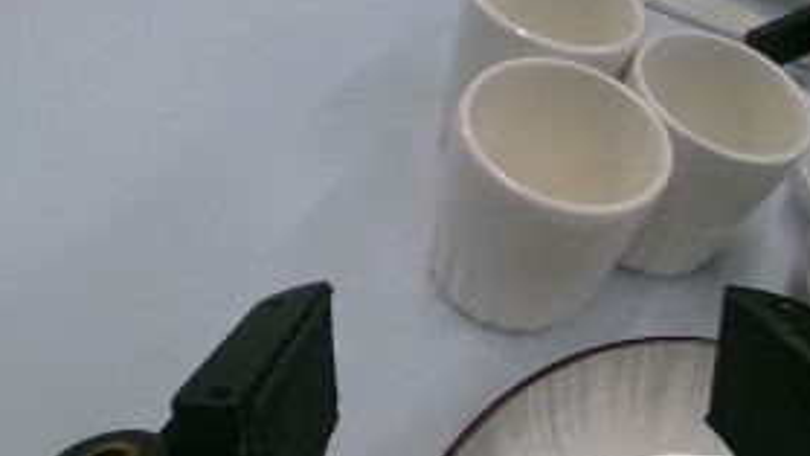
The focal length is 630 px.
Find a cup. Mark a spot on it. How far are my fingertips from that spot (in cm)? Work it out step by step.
Where the fingertips would meet: at (524, 335), depth ≈ 11.4 cm
Cup: at (558, 152), depth ≈ 21.3 cm
Forward = object depth − fingertip depth = 21.3 − 11.4 = 9.9 cm
Right of the fingertips ≈ 2.0 cm
Down from the fingertips ≈ -5.5 cm
Straight-line distance = √(forward² + right² + down²) = √(9.9² + 2.0² + (-5.5)²) = 11.5 cm
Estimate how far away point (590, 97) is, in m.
0.195
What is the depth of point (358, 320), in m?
0.206
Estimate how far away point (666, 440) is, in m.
0.182
